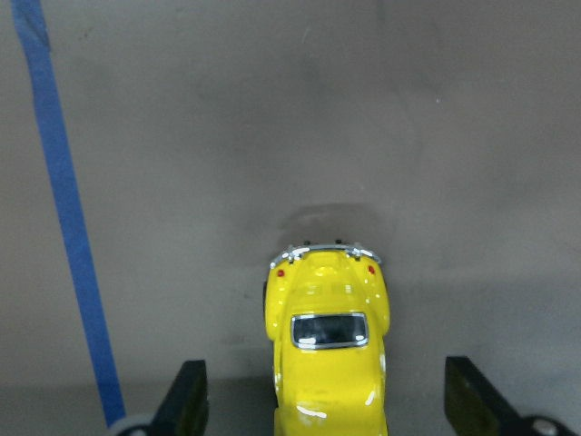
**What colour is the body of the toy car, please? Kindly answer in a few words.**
Bright yellow

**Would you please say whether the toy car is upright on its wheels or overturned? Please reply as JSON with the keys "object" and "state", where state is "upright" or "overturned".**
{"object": "toy car", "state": "upright"}

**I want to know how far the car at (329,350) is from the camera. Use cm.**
13.9 cm

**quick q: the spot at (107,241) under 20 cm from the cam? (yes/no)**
yes

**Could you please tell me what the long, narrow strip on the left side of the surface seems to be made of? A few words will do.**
Adhesive tape

